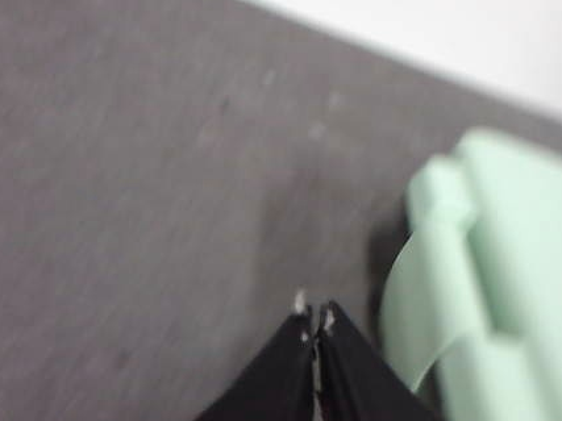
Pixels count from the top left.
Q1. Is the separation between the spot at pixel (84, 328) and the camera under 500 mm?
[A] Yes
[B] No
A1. [A] Yes

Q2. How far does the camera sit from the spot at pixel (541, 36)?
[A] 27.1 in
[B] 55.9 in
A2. [A] 27.1 in

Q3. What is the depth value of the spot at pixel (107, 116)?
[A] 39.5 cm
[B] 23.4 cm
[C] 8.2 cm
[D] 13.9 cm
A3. [A] 39.5 cm

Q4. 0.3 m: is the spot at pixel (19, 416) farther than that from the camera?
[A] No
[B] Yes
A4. [A] No

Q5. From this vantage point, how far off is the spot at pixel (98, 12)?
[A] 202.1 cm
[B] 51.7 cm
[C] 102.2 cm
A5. [B] 51.7 cm

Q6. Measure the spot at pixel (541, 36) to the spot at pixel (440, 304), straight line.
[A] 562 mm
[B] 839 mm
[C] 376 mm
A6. [A] 562 mm

